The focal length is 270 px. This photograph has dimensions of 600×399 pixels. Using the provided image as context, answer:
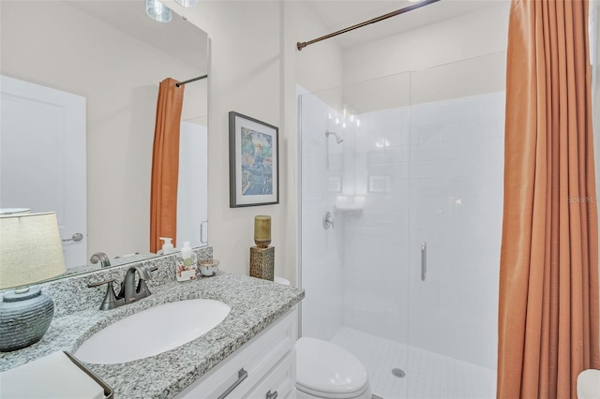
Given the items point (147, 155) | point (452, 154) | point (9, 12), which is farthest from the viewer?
point (452, 154)

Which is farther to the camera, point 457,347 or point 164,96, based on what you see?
point 457,347

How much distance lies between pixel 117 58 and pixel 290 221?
49.4 inches

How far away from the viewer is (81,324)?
73cm

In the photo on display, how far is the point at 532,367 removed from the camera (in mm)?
1063

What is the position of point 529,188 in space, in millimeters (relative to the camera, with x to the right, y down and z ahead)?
(943, -44, 1096)

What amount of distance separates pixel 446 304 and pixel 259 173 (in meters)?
1.71

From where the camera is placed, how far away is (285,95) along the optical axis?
1751 mm

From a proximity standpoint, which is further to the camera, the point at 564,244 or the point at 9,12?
the point at 564,244

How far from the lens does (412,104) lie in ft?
6.84

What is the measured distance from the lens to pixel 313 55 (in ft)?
6.89

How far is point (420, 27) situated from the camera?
7.30 feet

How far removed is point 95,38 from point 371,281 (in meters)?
2.18

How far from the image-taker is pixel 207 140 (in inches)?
49.1

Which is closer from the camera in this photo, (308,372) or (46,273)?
(46,273)

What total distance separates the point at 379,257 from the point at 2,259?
207 centimetres

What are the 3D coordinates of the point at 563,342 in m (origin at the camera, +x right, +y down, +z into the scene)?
(1.02, 0.55, 1.03)

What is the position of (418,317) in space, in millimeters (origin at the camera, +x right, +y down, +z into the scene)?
(922, 914, 2070)

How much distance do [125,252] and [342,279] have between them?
1.75 m

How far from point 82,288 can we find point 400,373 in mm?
1932

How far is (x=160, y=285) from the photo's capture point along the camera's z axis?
41.2 inches

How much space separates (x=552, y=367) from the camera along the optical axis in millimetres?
1075

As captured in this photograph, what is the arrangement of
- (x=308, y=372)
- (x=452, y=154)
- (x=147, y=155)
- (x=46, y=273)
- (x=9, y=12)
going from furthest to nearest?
(x=452, y=154) → (x=308, y=372) → (x=147, y=155) → (x=9, y=12) → (x=46, y=273)
